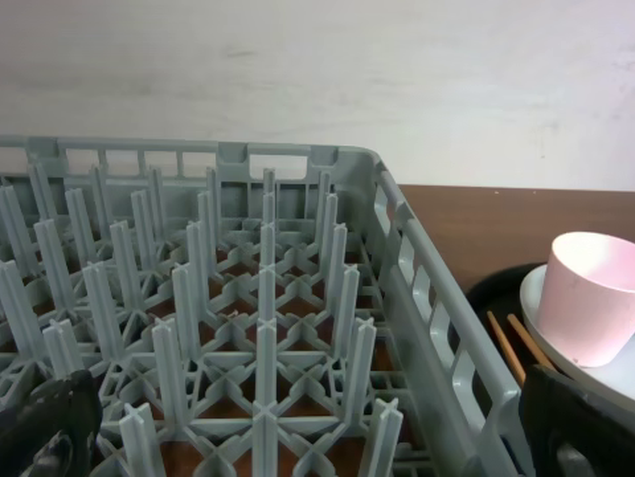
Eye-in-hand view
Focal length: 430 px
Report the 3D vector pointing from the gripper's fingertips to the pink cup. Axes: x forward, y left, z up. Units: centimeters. (19.8, -18.7, -0.3)
